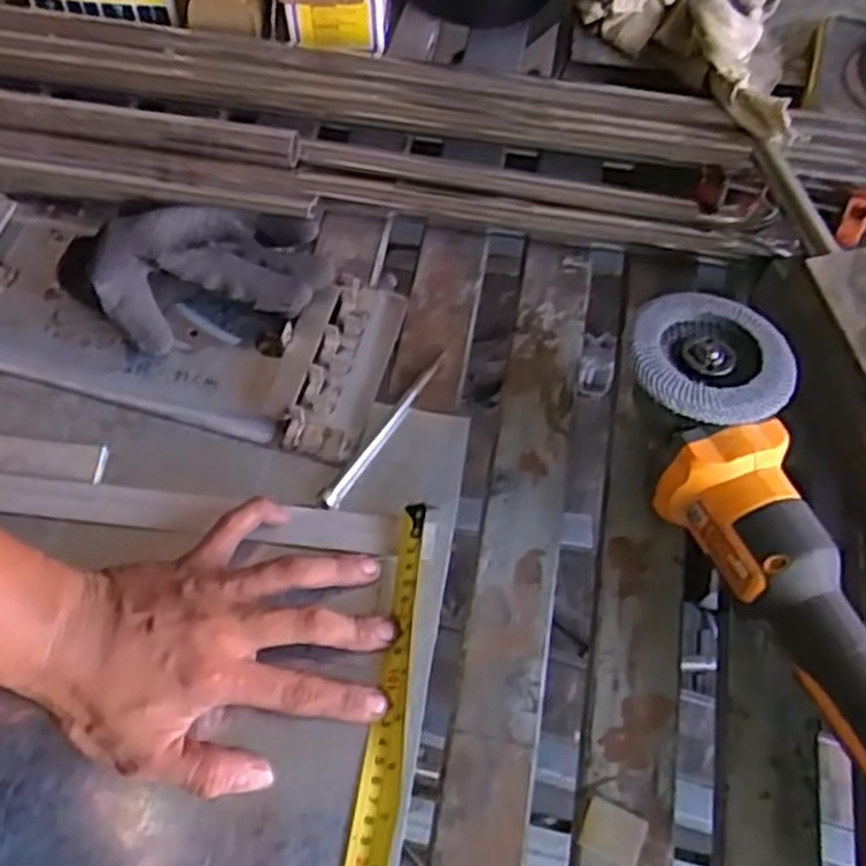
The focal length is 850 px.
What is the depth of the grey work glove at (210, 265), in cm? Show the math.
Edges: (110, 320), (326, 258)
Real size ≈ 15.1 cm
Size in pixels = √((326 - 110)² + (320 - 258)²) = 225 px
Depth = focal length · real size / size in pixels = 850 · 15.1 / 225 = 57.0 cm
